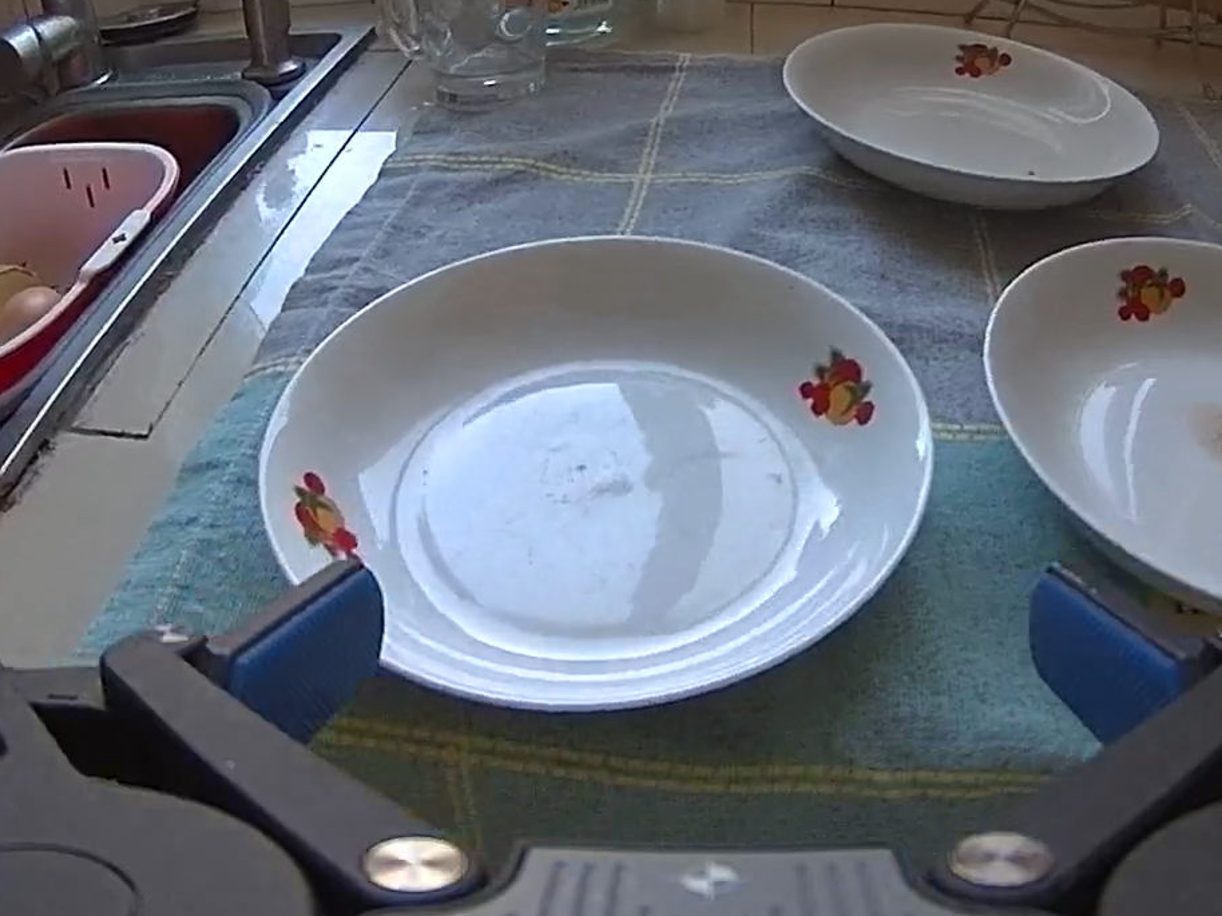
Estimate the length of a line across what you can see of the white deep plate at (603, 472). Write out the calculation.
Actual size ≈ 17.5 cm
Opposite edges: (261, 491), (931, 454)
Size in the image = √((931 - 261)² + (491 - 454)²) = 671 px
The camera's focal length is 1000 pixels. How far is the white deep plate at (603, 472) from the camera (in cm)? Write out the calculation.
Distance from the camera = focal length × actual size / size in the image = 1000 × 17.5 / 671 = 26.1 cm
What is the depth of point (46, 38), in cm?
51.3
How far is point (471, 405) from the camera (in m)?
0.30
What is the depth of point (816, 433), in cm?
29.1
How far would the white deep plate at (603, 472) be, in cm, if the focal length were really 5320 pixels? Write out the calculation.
Distance from the camera = focal length × actual size / size in the image = 5320 × 17.5 / 671 = 138.7 cm
